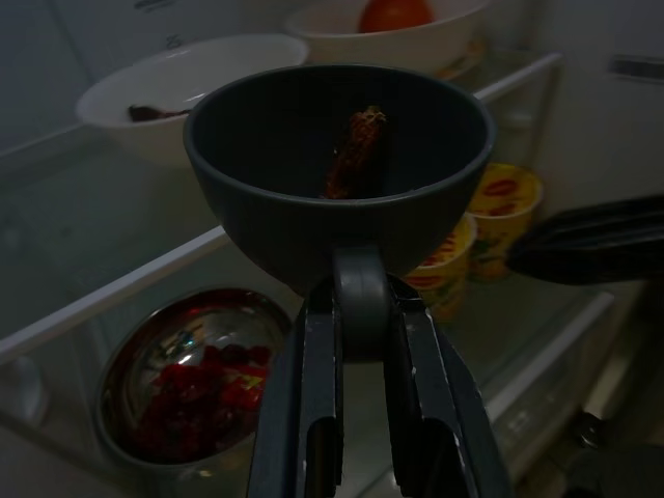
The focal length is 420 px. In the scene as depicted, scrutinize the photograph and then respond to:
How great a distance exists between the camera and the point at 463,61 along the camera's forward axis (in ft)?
1.195

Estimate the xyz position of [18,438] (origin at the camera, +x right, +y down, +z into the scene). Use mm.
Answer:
(-177, 106, 235)

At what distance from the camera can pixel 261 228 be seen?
0.376 ft

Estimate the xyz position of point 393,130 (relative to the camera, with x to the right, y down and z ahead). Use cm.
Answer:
(2.4, -5.0, 17.7)

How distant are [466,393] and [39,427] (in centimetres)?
28.7

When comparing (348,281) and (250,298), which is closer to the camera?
(348,281)

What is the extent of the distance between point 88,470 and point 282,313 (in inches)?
7.20

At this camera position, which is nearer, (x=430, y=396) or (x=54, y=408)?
(x=430, y=396)

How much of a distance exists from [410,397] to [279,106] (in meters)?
0.136

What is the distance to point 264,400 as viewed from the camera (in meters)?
0.069

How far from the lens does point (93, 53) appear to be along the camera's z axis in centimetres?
38.4

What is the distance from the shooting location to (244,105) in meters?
0.162

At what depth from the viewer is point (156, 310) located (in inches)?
15.68

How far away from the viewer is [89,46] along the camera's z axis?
1.246ft

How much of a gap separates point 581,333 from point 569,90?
231 millimetres

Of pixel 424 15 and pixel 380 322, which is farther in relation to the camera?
pixel 424 15

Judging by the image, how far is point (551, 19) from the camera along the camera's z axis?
0.361 m

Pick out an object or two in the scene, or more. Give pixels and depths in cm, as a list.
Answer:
- matt dark blue ceramic-looking cup (338, 172): 17.7 cm
